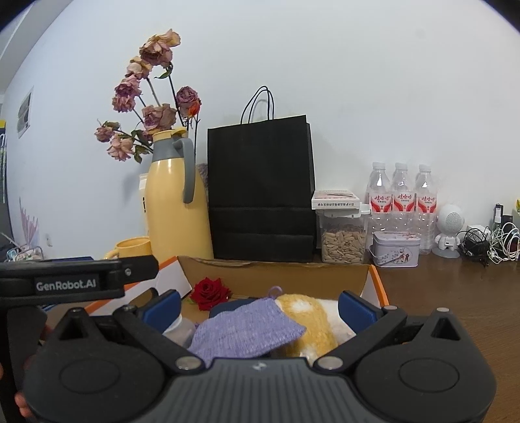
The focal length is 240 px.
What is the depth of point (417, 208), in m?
0.499
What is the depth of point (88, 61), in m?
0.723
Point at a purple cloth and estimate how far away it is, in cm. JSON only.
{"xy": [250, 331], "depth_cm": 17.0}
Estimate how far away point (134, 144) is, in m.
0.545
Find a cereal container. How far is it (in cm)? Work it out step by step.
Pixel: (342, 213)
Endpoints: (319, 227), (367, 227)
Size in the image = 367 − 319 = 48 px
Real size ≈ 10.3 cm
Depth = focal length × real size ÷ size in the image = 240 × 10.3 ÷ 48 = 51.5 cm
